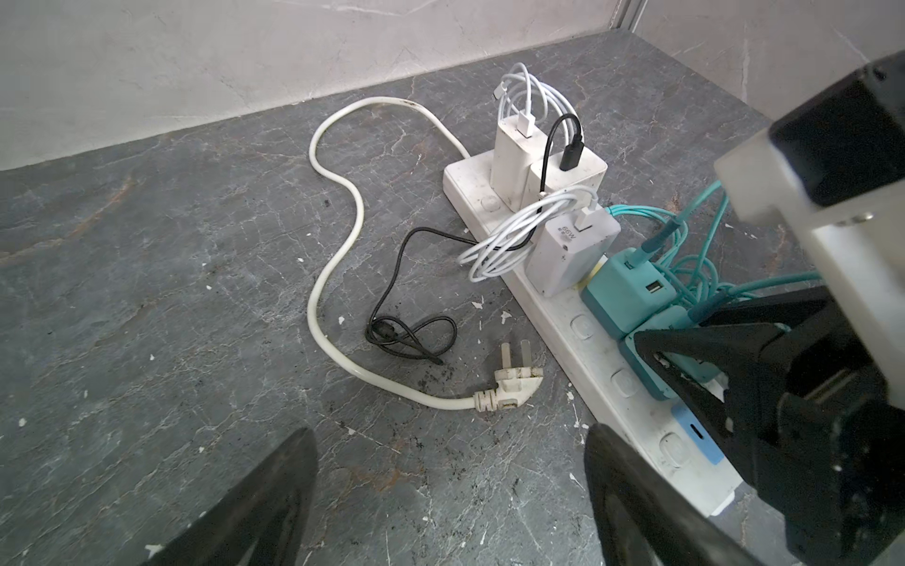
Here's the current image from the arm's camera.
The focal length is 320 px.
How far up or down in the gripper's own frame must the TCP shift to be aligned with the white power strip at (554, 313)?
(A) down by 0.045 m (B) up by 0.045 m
A
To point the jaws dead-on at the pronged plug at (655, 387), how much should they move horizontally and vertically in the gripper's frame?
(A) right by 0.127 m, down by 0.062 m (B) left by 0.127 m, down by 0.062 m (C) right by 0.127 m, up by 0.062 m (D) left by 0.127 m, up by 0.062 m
A
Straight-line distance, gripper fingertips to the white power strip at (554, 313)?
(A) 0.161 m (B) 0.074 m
A
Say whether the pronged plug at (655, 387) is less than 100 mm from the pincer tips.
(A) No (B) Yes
A
